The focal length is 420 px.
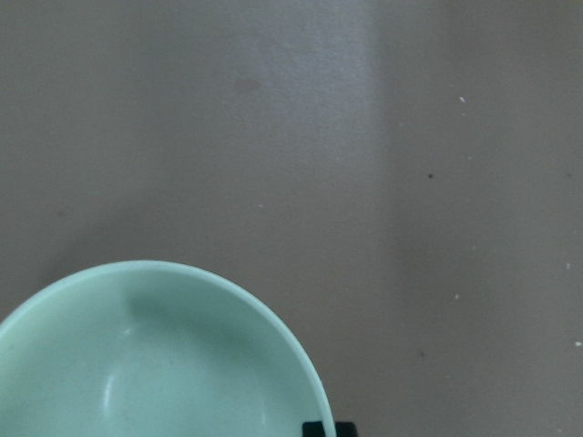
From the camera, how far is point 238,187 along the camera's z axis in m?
0.22

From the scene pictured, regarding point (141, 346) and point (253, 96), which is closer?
point (141, 346)

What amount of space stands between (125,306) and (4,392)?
0.173 ft

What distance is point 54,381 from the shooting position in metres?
0.17

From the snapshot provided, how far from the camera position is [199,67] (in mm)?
232

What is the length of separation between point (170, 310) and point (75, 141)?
0.11 meters

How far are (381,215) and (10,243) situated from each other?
19.5 cm

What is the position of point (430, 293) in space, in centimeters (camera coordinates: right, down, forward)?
(7.0, 3.9, 21.5)

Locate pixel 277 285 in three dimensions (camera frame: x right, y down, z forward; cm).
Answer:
(-0.8, 3.5, 21.6)

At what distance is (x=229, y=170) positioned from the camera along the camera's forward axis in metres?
0.22

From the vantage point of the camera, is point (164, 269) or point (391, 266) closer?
point (164, 269)

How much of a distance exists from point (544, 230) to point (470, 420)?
0.10 meters

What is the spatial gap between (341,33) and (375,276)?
13.4cm

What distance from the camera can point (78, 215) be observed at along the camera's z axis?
0.22m

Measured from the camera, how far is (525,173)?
0.22m

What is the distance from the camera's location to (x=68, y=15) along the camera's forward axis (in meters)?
0.24

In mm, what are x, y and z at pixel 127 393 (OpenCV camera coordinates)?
(-75, 81, 192)

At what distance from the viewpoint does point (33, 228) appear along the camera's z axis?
0.22 meters

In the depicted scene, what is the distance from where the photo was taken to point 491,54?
0.757ft

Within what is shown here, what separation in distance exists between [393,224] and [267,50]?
118 millimetres

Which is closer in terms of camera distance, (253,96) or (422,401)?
(422,401)
